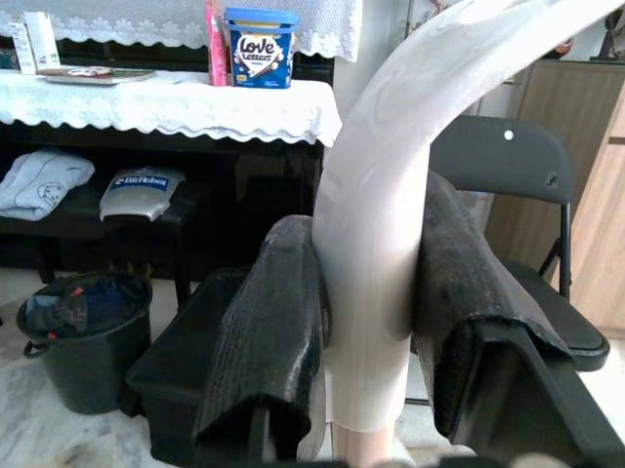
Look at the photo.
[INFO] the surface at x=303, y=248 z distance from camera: 7.5 cm.
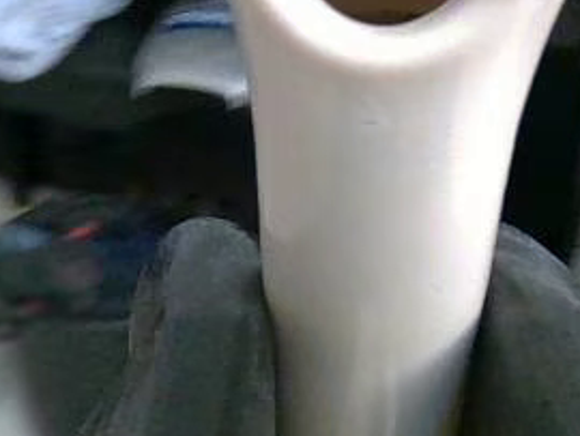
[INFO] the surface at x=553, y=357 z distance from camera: 7.0 cm.
